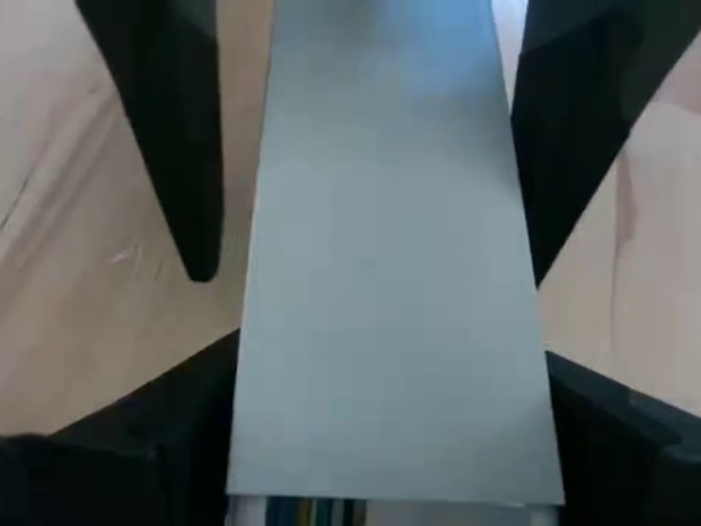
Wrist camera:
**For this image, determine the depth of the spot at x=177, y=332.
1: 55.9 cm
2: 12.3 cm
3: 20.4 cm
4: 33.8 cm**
2: 12.3 cm

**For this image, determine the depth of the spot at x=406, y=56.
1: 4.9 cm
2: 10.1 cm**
2: 10.1 cm

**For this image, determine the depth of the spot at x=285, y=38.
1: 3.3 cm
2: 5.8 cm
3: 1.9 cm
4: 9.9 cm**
4: 9.9 cm

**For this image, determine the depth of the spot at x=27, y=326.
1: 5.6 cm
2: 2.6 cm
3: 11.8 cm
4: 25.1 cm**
3: 11.8 cm

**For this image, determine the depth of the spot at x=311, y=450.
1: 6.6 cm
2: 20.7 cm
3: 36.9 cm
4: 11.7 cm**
1: 6.6 cm

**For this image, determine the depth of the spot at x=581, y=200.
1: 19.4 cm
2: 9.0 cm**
2: 9.0 cm

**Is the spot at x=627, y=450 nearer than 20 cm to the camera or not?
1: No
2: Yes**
2: Yes

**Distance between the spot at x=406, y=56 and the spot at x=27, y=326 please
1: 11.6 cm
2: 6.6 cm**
1: 11.6 cm

